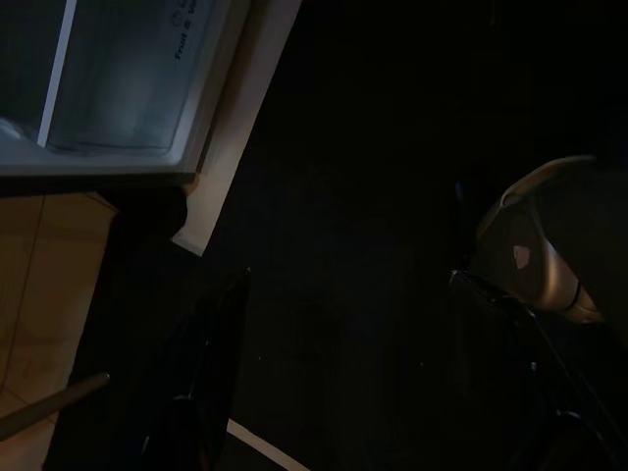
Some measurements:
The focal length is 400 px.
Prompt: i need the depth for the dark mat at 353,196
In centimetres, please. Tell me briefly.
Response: The camera is separated from the dark mat at 353,196 by 64.3 centimetres.

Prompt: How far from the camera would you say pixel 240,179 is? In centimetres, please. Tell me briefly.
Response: Along the camera's viewing axis, pixel 240,179 is 69.2 centimetres out.

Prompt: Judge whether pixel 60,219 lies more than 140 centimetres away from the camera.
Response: no

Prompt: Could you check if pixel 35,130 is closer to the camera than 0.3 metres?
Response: no

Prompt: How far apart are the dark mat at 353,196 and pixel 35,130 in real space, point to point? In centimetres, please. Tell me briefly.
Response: Straight-line distance, the dark mat at 353,196 to pixel 35,130: 42.5 centimetres.

